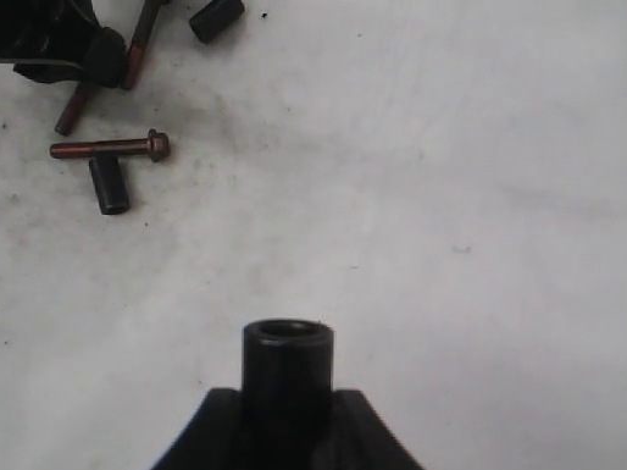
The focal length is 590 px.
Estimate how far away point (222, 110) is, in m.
0.385
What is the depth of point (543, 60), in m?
0.387
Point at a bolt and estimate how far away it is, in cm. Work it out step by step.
Pixel: (156, 147)
Endpoints: (51, 145), (170, 145)
Size in pixels = 170 - 51 = 119 px
Physical size: about 7.5 cm
Depth = focal length * physical size / size in pixels = 590 * 7.5 / 119 = 37.2 cm
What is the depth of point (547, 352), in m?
0.357
